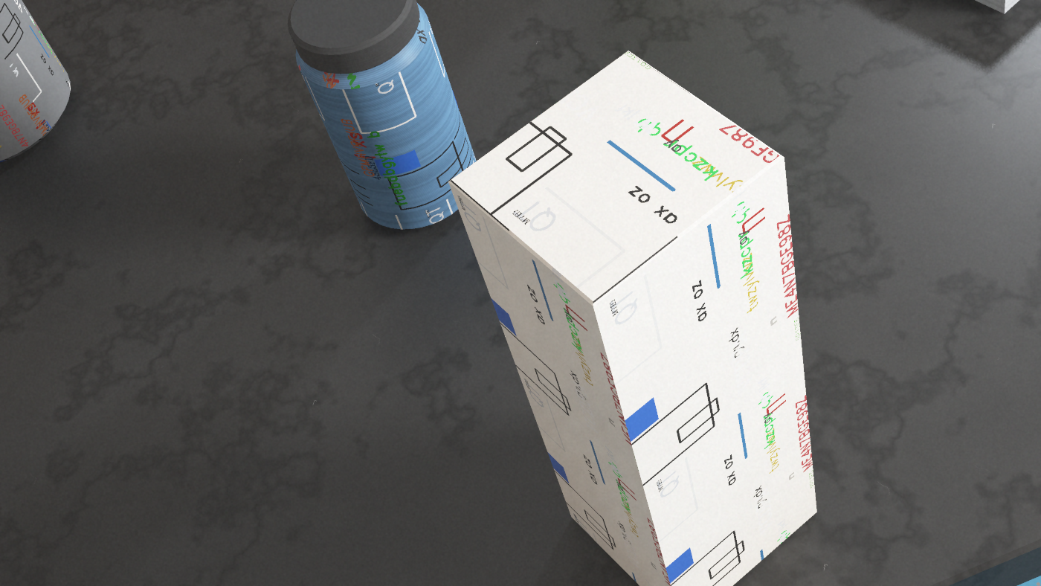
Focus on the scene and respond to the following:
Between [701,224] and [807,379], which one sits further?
[807,379]

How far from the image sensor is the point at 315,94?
63.5 centimetres

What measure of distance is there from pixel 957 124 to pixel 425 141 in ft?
0.81

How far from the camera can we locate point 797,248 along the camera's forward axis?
644mm

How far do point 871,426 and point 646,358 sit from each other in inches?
7.80

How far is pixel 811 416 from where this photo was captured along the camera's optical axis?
59.1 centimetres

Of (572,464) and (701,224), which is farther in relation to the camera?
(572,464)

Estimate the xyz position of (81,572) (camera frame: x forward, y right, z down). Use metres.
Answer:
(0.618, -0.188, 0.120)

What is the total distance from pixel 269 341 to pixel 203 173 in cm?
12.6

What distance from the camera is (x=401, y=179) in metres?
0.66

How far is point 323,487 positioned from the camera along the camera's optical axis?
619mm

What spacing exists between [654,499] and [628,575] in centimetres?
10.3

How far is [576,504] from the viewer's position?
561 millimetres

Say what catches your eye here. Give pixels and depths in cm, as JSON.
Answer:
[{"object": "box", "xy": [652, 321], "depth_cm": 40.9}]

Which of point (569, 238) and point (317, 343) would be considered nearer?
point (569, 238)

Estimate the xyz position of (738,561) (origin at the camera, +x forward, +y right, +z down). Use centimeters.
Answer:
(54.3, 8.2, 10.1)

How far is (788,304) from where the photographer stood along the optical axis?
45.4 cm

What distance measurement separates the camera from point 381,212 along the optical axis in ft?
2.25
